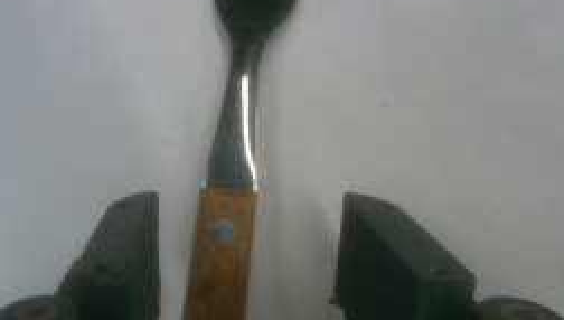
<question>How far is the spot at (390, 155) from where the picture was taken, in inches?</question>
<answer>5.0 in</answer>
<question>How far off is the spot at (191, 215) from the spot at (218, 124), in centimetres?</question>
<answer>2.5 cm</answer>
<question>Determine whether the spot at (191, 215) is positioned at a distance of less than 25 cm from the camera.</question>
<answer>yep</answer>
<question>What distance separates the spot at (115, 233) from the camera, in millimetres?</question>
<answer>80 mm</answer>
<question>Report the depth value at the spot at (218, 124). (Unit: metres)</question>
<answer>0.127 m</answer>
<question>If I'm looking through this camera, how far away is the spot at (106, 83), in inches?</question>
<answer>5.1 in</answer>
